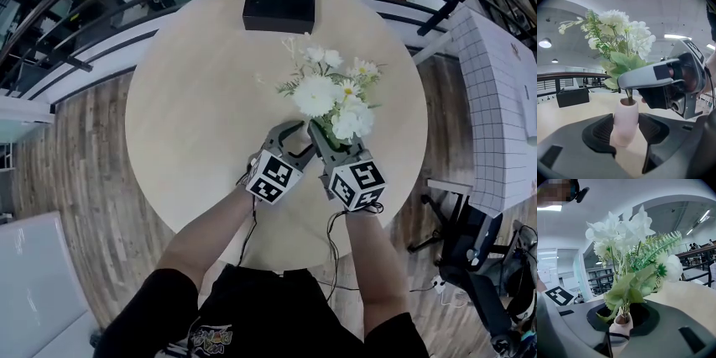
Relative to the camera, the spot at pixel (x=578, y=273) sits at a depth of 1.9 metres.
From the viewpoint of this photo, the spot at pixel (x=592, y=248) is 1.7 metres away.
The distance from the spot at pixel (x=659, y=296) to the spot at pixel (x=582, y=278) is 2.4 metres.
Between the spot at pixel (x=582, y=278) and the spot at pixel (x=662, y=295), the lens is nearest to the spot at pixel (x=662, y=295).
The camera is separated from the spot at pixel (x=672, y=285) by 0.3 metres.
